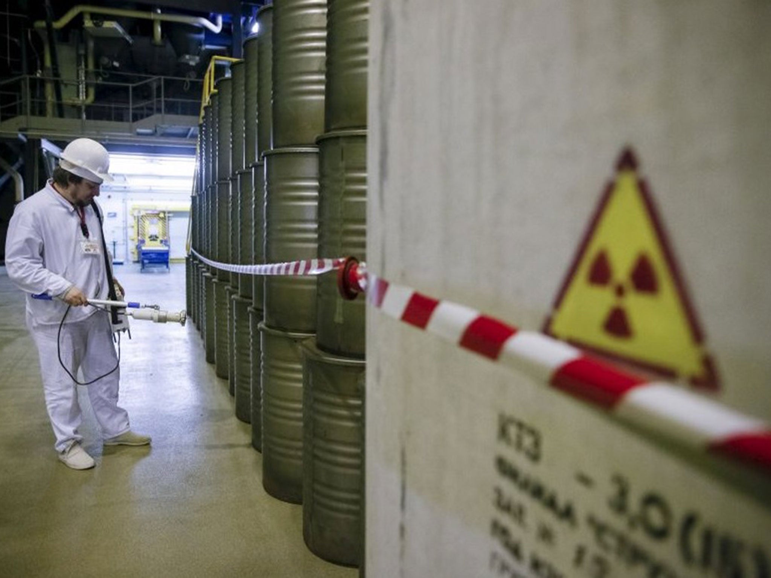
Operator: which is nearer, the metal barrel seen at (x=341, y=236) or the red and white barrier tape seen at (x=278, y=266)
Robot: metal barrel
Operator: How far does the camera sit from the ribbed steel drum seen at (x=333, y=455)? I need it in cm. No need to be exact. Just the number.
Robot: 388
